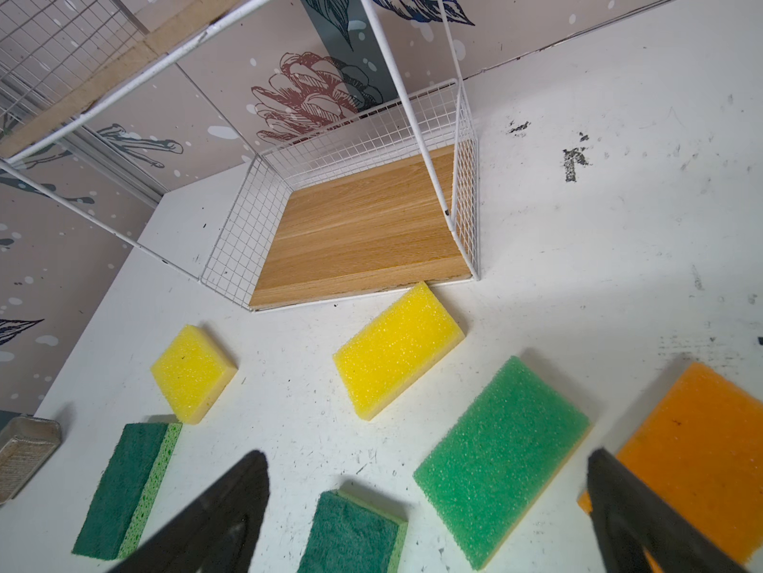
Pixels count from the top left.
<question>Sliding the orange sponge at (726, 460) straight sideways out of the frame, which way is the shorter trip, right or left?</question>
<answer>Right</answer>
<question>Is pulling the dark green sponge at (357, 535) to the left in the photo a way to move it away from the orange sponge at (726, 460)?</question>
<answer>Yes</answer>
